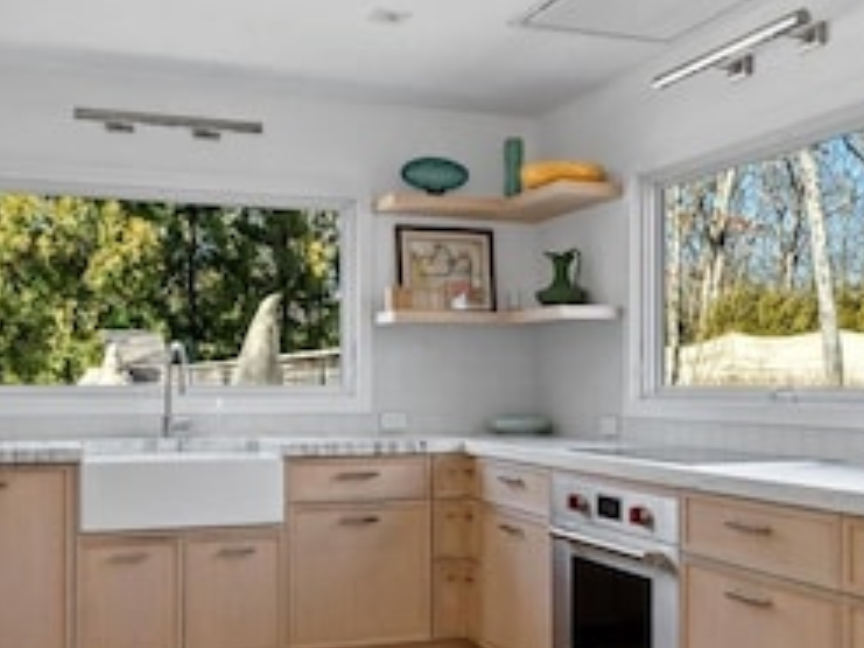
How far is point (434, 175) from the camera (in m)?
5.246
